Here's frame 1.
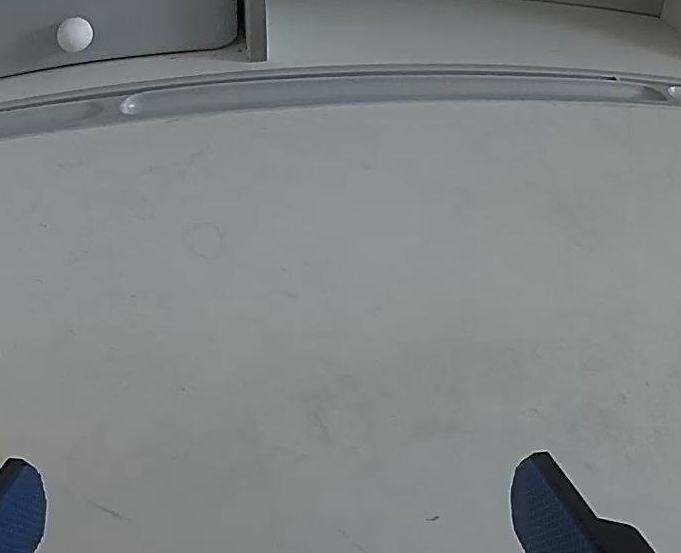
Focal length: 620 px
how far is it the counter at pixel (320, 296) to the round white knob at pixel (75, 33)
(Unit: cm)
Approx. 26.5 cm.

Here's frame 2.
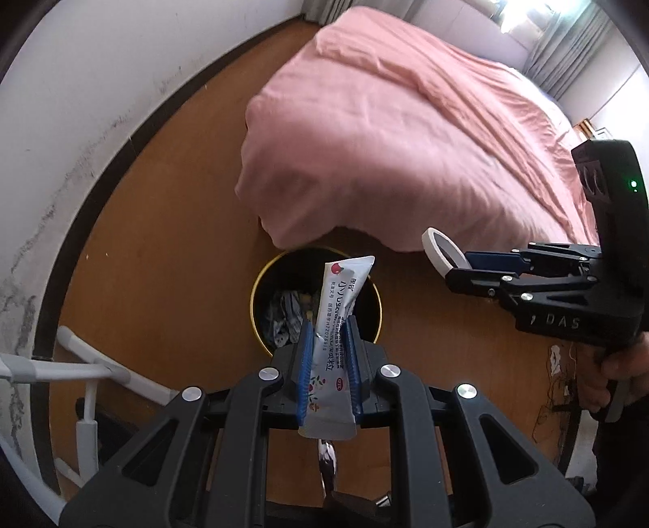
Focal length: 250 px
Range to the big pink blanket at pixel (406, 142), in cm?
Approx. 39.8 cm.

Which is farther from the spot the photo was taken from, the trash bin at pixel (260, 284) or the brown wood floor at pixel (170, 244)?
The brown wood floor.

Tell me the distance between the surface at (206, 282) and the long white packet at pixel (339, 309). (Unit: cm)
Approx. 59.3 cm.

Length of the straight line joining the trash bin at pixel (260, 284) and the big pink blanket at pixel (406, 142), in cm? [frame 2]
Approx. 37.1 cm.

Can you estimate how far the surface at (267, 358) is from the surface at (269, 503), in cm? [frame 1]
Approx. 6.2 cm.

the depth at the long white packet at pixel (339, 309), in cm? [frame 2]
Approx. 13.4 cm.

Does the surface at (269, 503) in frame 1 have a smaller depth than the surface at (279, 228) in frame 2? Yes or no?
Yes.

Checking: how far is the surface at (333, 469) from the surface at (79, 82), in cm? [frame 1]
Approx. 32.3 cm.

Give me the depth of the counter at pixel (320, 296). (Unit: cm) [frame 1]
Approx. 26.5 cm.

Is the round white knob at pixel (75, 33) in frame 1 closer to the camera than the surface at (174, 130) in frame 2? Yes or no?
Yes.

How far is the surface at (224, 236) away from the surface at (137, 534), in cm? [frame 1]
Approx. 14.8 cm.

